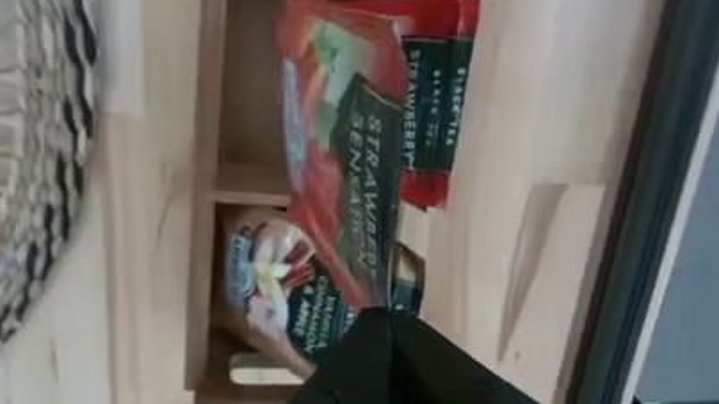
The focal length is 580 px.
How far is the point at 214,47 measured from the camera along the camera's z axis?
0.192 meters

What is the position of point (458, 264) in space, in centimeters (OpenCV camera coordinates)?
(5.0, 3.2, 29.6)

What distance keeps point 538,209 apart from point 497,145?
1.69 inches

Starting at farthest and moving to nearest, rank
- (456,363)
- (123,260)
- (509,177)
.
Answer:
(509,177) > (123,260) > (456,363)

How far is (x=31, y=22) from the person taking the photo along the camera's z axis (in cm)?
21.6

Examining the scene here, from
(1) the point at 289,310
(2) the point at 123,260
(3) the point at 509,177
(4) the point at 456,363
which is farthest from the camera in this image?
(3) the point at 509,177

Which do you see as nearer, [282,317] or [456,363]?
[456,363]

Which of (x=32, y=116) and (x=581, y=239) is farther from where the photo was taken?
(x=581, y=239)

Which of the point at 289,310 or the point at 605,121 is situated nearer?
the point at 289,310

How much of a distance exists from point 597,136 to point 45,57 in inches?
9.88

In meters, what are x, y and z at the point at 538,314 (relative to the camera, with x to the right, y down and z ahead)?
(0.097, 0.062, 0.318)

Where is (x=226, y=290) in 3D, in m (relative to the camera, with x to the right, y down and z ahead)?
(-0.056, 0.037, 0.238)

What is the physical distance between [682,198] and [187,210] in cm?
24.4

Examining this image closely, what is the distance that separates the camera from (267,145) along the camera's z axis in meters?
0.248

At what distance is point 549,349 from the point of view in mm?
327

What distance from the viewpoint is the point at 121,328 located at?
0.265 meters

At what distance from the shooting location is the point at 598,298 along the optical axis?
12.65 inches

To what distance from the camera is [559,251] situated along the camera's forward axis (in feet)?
1.011

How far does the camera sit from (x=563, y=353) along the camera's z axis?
1.084ft

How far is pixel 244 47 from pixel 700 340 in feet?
5.698

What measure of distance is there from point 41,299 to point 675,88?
30.6cm

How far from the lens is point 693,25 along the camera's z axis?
26.8 centimetres

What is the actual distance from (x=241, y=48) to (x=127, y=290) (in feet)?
0.397
